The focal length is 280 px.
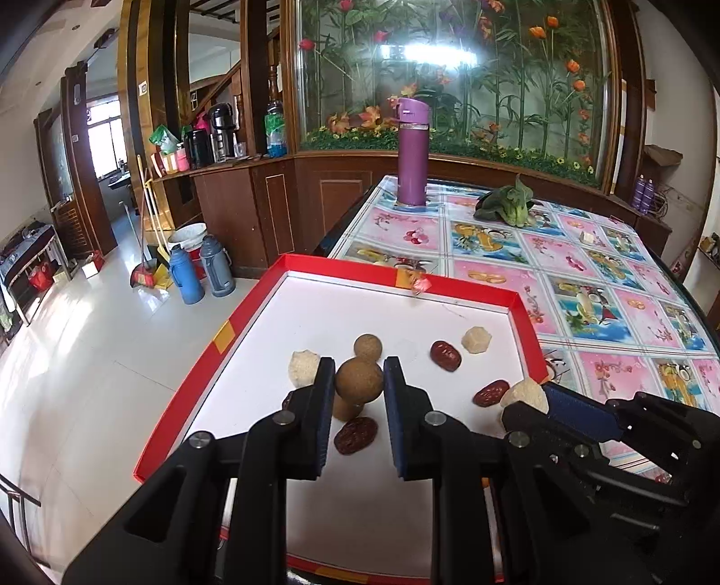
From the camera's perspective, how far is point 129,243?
7.817ft

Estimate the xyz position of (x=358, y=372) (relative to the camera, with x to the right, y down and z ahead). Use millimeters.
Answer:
(1, 32, 115)

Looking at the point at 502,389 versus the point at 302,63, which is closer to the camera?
the point at 502,389

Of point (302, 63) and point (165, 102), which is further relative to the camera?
point (165, 102)

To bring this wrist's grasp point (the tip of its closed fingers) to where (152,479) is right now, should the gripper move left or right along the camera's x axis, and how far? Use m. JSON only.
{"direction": "left", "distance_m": 0.054}

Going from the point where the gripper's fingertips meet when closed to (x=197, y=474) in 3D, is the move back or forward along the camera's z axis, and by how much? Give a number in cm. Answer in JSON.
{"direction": "back", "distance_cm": 7.9}

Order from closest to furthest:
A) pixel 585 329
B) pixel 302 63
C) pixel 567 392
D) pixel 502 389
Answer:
pixel 567 392
pixel 502 389
pixel 585 329
pixel 302 63

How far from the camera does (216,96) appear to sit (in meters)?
1.336

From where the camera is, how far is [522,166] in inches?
44.45

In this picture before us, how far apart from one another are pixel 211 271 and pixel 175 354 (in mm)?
524

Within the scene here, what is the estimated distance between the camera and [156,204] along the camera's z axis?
4.932ft

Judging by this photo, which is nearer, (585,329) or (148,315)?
(585,329)

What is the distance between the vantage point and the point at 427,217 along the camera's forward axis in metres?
0.488

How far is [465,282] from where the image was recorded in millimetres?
269

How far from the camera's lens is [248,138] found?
1.276 metres

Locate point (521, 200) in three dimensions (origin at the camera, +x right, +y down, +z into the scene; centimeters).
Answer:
(30.8, -18.1, 43.1)

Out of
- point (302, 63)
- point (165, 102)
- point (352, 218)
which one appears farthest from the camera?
point (165, 102)

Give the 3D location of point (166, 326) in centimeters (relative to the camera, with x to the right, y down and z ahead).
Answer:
(-110.3, 17.3, 132.3)

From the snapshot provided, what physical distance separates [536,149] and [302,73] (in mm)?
1300

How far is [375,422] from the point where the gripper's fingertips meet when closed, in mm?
58

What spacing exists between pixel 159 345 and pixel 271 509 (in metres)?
1.584

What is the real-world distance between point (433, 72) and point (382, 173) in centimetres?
61.0

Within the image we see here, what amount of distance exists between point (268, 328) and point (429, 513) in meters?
0.199

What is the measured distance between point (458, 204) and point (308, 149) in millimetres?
1079

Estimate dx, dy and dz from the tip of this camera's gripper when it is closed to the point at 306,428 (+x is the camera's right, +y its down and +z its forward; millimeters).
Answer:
(-15, 6, -53)

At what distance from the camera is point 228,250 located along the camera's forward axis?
1.571 m

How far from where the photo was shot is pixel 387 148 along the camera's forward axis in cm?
123.6
